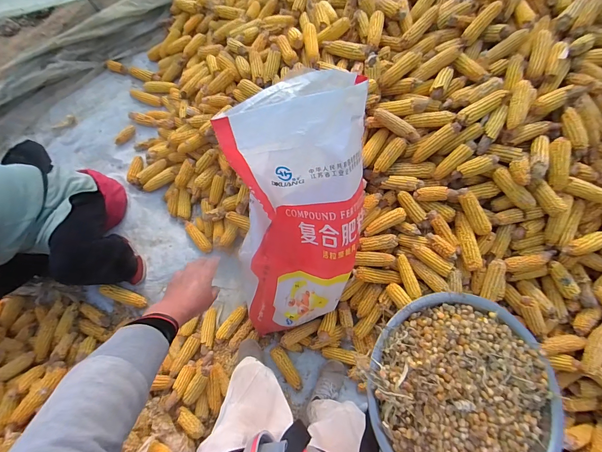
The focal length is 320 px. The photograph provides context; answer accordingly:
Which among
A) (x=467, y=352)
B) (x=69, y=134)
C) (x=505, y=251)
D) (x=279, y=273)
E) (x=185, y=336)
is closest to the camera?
(x=467, y=352)

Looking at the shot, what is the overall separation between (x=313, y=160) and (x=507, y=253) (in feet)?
2.614

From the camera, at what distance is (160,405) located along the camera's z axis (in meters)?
1.119

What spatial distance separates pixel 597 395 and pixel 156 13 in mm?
2495

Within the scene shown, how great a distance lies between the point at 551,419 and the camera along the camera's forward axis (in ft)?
1.496

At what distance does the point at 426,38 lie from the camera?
117.6cm

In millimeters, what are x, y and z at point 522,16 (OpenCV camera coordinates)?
(799, -754, 1138)

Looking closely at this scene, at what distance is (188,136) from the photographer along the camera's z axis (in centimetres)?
138.7

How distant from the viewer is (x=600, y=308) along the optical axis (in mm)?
1040

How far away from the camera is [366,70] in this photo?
3.834 ft

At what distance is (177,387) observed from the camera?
115.9cm

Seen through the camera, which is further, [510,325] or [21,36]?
[21,36]

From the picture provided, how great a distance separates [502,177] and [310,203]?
637 millimetres

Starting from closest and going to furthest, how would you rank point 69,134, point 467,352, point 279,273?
point 467,352 → point 279,273 → point 69,134

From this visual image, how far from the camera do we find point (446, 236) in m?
1.072

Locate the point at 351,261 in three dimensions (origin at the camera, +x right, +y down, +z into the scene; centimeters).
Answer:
(15.7, 11.1, 98.4)

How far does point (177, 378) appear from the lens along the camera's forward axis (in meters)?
1.174

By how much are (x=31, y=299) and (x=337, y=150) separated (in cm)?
143.0

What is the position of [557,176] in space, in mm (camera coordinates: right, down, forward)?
(824, -159, 1016)

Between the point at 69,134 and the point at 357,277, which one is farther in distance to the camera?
the point at 69,134

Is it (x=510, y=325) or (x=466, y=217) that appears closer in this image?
(x=510, y=325)

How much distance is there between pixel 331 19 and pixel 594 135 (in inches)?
41.28

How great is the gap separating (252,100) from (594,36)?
1226 mm
